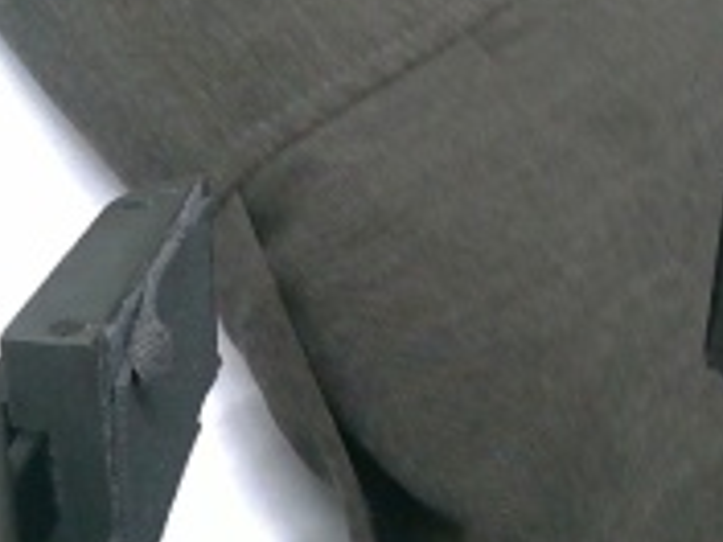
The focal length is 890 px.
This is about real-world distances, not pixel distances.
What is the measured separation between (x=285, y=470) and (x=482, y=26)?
87 mm

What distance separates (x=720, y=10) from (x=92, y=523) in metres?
0.16

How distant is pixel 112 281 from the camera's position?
0.08 m

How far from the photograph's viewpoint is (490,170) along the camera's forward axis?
5.75 inches

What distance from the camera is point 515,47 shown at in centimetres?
16.3

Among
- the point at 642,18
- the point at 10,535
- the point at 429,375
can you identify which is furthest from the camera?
the point at 642,18

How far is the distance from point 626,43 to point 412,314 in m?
0.08

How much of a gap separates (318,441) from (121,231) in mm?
57

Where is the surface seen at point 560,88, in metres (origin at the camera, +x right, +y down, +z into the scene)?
(0.036, -0.034, 0.162)

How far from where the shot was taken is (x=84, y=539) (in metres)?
0.07

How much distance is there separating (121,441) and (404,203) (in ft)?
0.24

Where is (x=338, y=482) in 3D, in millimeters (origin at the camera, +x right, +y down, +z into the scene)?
(-3, 32, 137)

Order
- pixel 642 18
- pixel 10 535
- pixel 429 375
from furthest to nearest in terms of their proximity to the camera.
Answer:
pixel 642 18 > pixel 429 375 > pixel 10 535

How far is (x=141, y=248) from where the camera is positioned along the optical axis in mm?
81

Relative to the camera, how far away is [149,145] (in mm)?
165

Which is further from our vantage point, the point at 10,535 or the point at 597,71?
the point at 597,71

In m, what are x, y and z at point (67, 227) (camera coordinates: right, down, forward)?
(-0.054, -0.008, 0.164)

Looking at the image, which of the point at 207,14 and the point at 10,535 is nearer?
the point at 10,535

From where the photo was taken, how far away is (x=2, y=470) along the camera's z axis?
62 millimetres

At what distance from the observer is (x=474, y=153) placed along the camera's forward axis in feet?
0.48

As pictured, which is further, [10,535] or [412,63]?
[412,63]

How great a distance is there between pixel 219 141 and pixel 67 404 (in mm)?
102

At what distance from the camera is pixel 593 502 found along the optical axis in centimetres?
12.2
